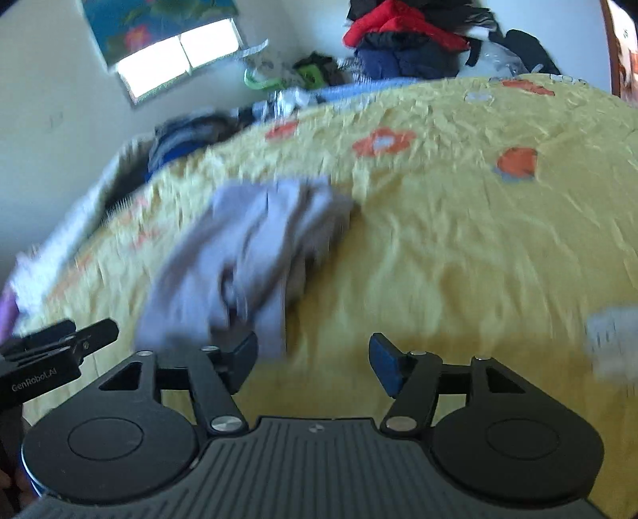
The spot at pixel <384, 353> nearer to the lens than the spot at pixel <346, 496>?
no
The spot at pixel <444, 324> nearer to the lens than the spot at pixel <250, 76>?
yes
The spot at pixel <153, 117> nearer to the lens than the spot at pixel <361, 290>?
no
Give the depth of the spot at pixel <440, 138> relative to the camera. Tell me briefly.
Estimated at 35.2 centimeters.
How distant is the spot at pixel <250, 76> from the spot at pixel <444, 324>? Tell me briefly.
About 232.6 centimeters apart.
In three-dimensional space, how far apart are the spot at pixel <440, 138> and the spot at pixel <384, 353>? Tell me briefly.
Straight line: 35.5 centimeters.
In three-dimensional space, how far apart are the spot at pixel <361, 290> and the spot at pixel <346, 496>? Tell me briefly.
That's roughly 17.9 centimeters.
